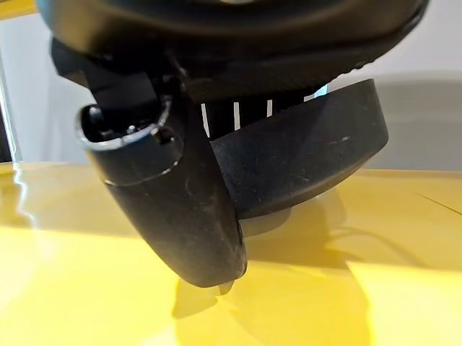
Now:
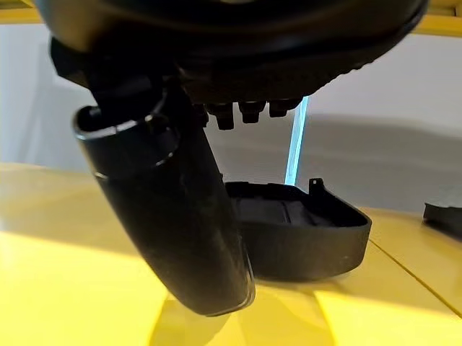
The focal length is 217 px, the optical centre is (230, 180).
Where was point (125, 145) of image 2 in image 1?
on the gripper
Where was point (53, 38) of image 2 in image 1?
on the gripper
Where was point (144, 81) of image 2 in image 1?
on the gripper
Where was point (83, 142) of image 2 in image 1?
on the gripper
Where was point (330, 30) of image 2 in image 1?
on the gripper
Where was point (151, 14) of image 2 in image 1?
on the gripper
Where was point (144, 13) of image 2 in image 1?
on the gripper
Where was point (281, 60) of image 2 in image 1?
on the gripper
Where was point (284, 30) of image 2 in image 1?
on the gripper
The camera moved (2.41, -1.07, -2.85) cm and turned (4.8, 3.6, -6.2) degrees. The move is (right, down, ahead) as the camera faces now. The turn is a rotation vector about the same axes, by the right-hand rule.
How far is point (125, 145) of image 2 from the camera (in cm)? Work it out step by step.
Match in image 1: it moves with the camera, so can't triangulate
Depth ~ 5.0 cm
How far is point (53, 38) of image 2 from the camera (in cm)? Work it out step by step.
Match in image 1: it moves with the camera, so can't triangulate
Depth ~ 4.8 cm
